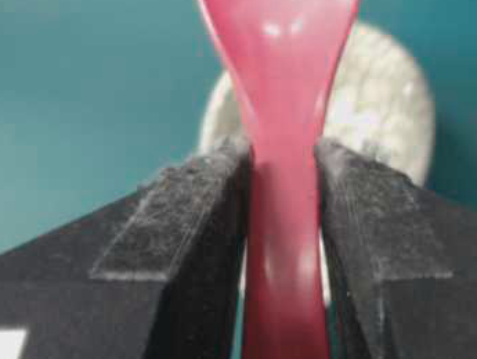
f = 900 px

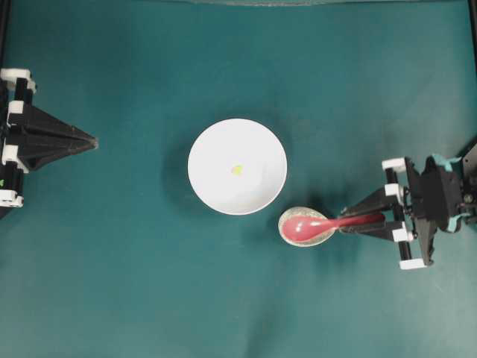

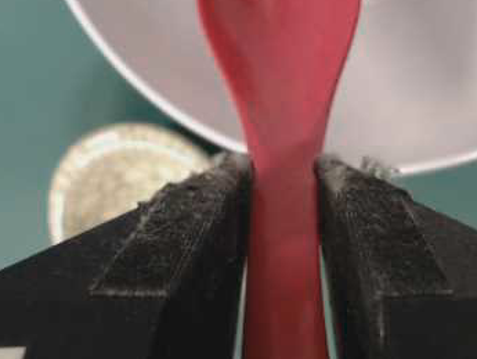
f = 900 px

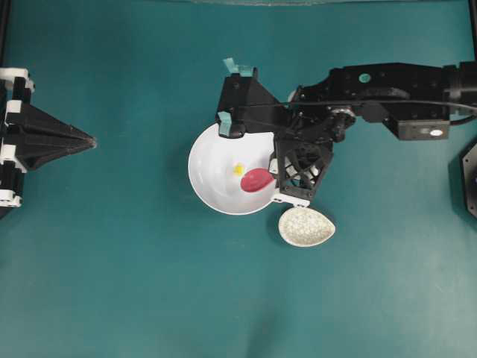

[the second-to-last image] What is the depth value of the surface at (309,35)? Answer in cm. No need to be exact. About 17 cm
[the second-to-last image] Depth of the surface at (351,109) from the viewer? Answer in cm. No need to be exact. About 22 cm
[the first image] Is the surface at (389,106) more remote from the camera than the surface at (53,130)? No
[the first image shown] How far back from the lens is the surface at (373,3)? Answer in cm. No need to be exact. About 30 cm
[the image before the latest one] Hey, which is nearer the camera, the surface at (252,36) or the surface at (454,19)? The surface at (252,36)
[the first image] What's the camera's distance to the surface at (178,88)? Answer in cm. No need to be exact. About 29 cm
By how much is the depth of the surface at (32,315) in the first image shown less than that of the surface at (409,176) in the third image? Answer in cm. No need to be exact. 20 cm
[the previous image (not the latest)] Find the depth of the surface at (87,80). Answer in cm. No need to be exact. About 29 cm
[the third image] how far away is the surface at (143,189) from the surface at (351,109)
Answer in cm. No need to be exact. About 9 cm
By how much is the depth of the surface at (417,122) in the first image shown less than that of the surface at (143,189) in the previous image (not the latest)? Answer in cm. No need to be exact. 5 cm
